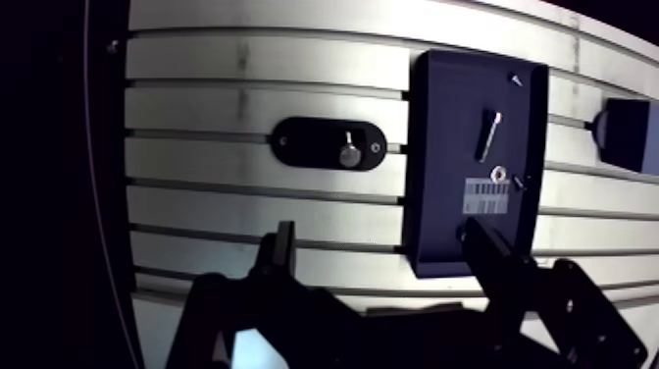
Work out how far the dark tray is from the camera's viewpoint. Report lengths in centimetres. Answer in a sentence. It's about 33.5 centimetres away.
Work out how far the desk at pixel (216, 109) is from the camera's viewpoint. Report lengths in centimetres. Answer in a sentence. It's about 33.6 centimetres away.
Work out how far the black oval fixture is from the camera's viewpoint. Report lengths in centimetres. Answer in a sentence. It's about 33.2 centimetres away.
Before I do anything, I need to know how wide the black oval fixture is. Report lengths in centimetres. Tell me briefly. Approximately 4.4 centimetres.
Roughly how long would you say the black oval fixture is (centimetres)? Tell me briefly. 10.8 centimetres.
